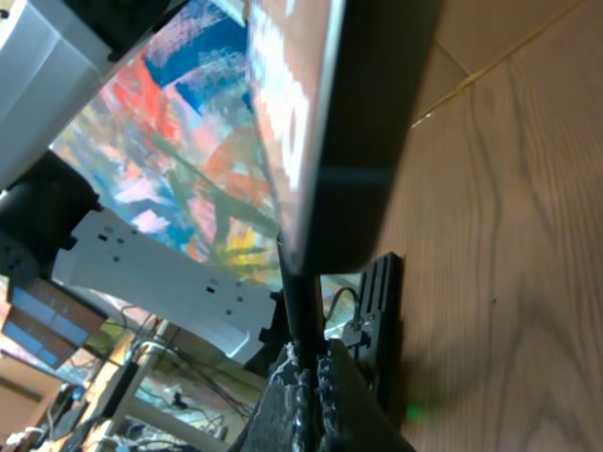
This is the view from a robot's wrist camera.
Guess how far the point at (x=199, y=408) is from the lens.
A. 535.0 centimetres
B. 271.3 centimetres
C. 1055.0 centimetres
B
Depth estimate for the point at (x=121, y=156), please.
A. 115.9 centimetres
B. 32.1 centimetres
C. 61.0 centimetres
A
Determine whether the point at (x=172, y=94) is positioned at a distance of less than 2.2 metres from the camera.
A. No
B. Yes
B
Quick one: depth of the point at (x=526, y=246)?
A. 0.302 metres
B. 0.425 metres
B
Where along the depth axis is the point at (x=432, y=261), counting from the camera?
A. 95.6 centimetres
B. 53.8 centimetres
B
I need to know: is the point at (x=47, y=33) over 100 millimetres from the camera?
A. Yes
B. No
A
